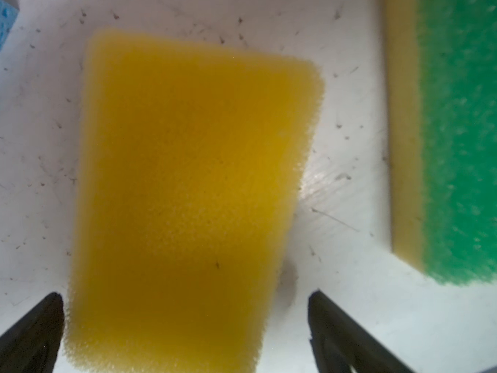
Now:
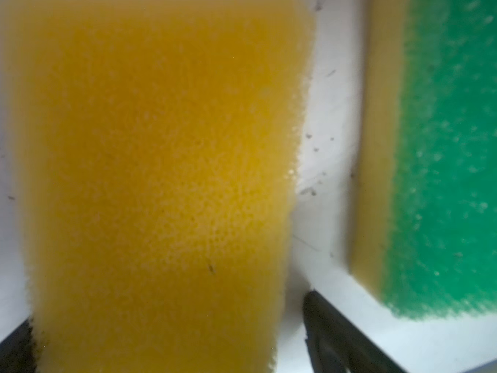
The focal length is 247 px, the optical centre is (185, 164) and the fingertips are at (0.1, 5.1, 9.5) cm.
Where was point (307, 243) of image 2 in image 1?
[347, 225]
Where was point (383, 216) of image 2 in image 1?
[416, 190]
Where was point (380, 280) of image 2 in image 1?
[420, 251]
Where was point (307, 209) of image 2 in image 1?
[344, 192]
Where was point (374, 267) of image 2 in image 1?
[413, 240]
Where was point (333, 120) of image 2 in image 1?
[360, 109]
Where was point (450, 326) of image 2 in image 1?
out of view
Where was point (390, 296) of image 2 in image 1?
[432, 265]
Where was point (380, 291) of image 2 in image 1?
[422, 262]
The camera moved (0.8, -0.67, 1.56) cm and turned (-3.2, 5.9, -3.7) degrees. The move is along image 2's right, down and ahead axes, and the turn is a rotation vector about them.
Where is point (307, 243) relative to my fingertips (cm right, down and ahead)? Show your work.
In image 1: (347, 225)
Lens distortion: small
Without the rotation = (347, 225) rotated by (3.2, -5.9, 3.7) degrees = (308, 216)
Shift in y = 216 - 243 = -27 px
Pixels from centre = 216 - 164 = 52 px
Depth = (focal length · move down - pixels from centre · move ahead) / shift = (247 · (-0.67) - 52 · 1.56) / (-27) = (-165.49 - 81.12) / (-27) = -246.61 / (-27) = 9.1 cm
Right of the camera ≈ 4.5 cm
Down from the camera ≈ 2.7 cm
Offset = (right, down, depth) - fingertips = (4.5, 2.7, 9.1) - (0.1, 5.1, 9.5) = (4.4, -2.4, -0.4) cm
Between the fingers? no
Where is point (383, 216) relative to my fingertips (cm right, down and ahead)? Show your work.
In image 1: (416, 190)
Lens distortion: small
Without the rotation = (416, 190) rotated by (3.2, -5.9, 3.7) degrees = (370, 187)
Shift in y = 187 - 216 = -29 px
Pixels from centre = 187 - 164 = 23 px
Depth = (focal length · move down - pixels from centre · move ahead) / shift = (247 · (-0.67) - 23 · 1.56) / (-29) = (-165.49 - 35.88) / (-29) = -201.37 / (-29) = 6.9 cm
Right of the camera = (x - centre x) · depth / focal length = (383 - 185) · 6.9 / 247 = 5.5 cm
Down from the camera = (y - centre y) · depth / focal length = (216 - 164) · 6.9 / 247 = 1.5 cm
Offset = (right, down, depth) - fingertips = (5.5, 1.5, 6.9) - (0.1, 5.1, 9.5) = (5.4, -3.6, -2.6) cm
Between the fingers? no
